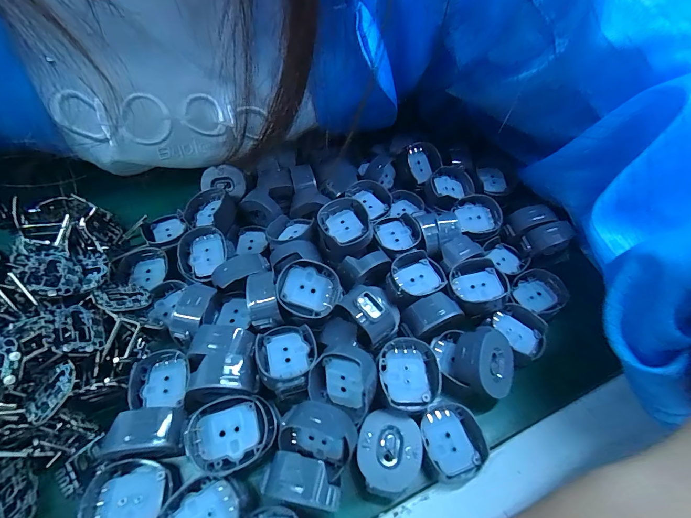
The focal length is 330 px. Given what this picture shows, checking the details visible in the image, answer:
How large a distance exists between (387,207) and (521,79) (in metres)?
0.095

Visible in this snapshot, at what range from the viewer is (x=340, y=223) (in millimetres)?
175

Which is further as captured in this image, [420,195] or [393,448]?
[420,195]

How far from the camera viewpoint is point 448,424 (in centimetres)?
14.1

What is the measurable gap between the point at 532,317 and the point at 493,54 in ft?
0.454

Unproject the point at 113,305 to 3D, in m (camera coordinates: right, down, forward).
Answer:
(-0.102, 0.021, 0.148)

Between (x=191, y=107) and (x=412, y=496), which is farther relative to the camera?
(x=191, y=107)

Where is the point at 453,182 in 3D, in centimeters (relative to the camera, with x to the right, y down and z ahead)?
(6.9, -4.9, 21.4)

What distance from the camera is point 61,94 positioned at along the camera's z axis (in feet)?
0.544

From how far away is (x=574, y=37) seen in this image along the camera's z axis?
0.147m

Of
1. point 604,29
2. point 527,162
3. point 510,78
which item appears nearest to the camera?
point 604,29

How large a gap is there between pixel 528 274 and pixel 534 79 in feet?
0.332

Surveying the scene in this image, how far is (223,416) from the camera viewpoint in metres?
0.129

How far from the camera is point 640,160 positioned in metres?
0.142

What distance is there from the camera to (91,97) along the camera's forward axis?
16.8cm

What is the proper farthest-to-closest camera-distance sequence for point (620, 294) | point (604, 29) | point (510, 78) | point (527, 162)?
point (527, 162), point (510, 78), point (604, 29), point (620, 294)

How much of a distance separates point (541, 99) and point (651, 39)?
43 millimetres

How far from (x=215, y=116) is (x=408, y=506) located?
0.707 ft

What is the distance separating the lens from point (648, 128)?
0.479ft

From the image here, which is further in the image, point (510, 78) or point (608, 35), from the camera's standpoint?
point (510, 78)

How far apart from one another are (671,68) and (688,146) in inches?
1.35

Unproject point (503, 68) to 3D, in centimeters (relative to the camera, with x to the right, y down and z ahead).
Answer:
(8.4, -10.1, 17.7)

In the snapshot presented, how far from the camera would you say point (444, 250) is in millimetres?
178
